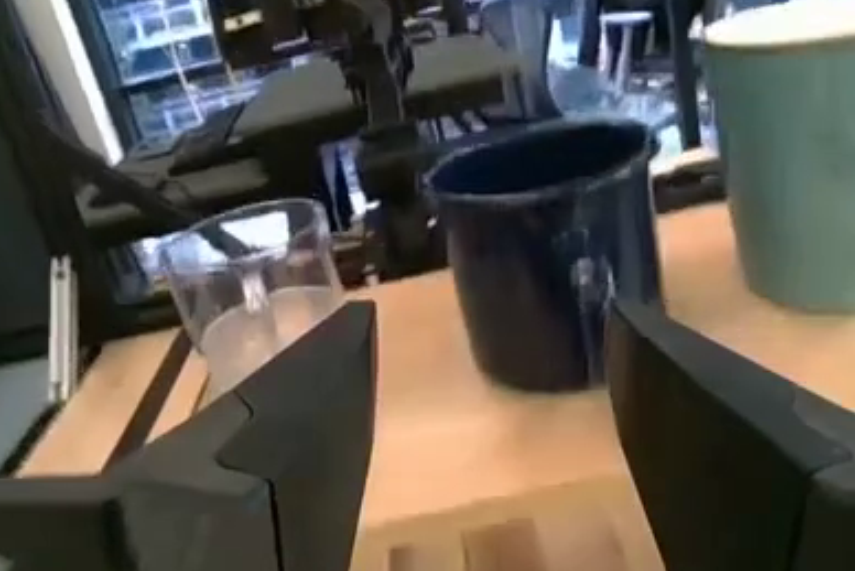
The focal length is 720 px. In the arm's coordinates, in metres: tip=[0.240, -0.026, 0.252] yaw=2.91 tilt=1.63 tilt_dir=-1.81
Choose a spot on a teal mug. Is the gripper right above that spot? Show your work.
Teal mug: at (838, 82)
Spot straight below the gripper: below the image
Gap right in the image ~ 0.139 m
Gap up in the image ~ 0.161 m
Image right, in the arm's axes = (cos(yaw), sin(yaw)) = (cos(2.91), sin(2.91)) = (-0.973, 0.230)
Image up, in the arm's axes = (-sin(yaw), cos(yaw)) = (-0.230, -0.973)
Move = gap right * image right + gap up * image up = 0.139 * (-0.973, 0.230) + 0.161 * (-0.230, -0.973) = (-0.172, -0.125) m
New position = tip + move = (0.240, -0.026) + (-0.172, -0.125) = (0.068, -0.151) m
Distance to move = sqrt((-0.172)**2 + (-0.125)**2) = 0.213 m
Lined up (within 0.02 m)? 0.213 >= 0.02, so no
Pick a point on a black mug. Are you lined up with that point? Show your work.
Black mug: at (543, 206)
Spot straight below the gripper: below the image
Gap right in the image ~ 0.025 m
Gap up in the image ~ 0.147 m
Image right, in the arm's axes = (cos(yaw), sin(yaw)) = (cos(2.91), sin(2.91)) = (-0.973, 0.230)
Image up, in the arm's axes = (-sin(yaw), cos(yaw)) = (-0.230, -0.973)
Move = gap right * image right + gap up * image up = 0.025 * (-0.973, 0.230) + 0.147 * (-0.230, -0.973) = (-0.058, -0.137) m
New position = tip + move = (0.240, -0.026) + (-0.058, -0.137) = (0.182, -0.163) m
Distance to move = sqrt((-0.058)**2 + (-0.137)**2) = 0.149 m
Lined up (within 0.02 m)? 0.149 >= 0.02, so no
